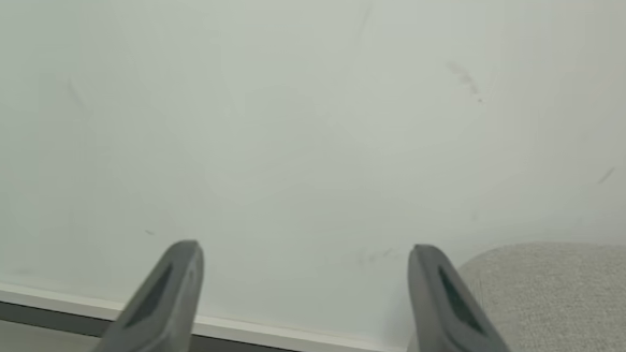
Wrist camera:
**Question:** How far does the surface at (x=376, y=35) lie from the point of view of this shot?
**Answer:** Depth: 52.2 cm.

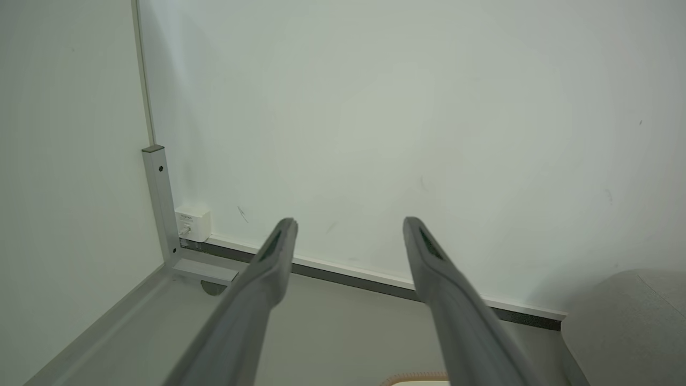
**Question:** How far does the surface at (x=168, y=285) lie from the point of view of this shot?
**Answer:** Depth: 69.2 cm.

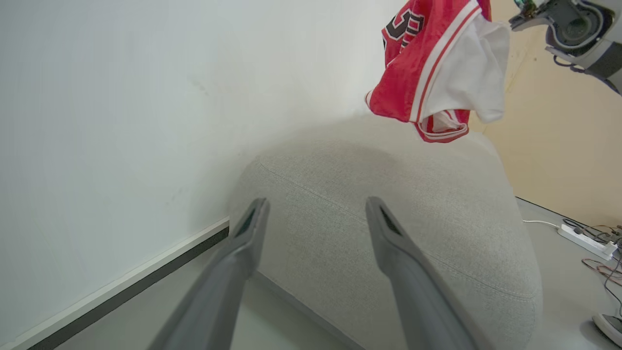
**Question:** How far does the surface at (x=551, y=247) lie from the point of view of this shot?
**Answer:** Depth: 101.5 cm.

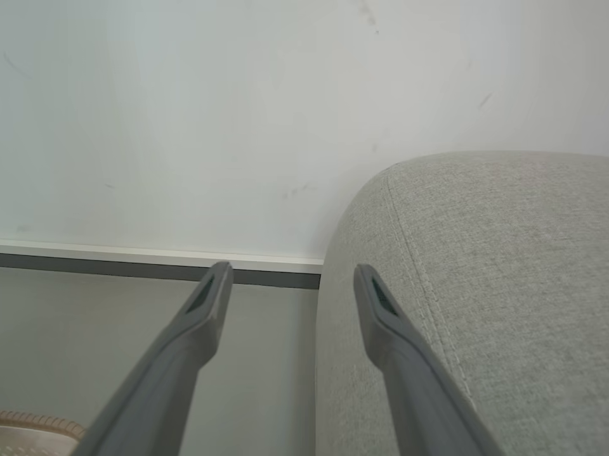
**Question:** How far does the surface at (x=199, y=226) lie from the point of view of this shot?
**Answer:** Depth: 50.3 cm.

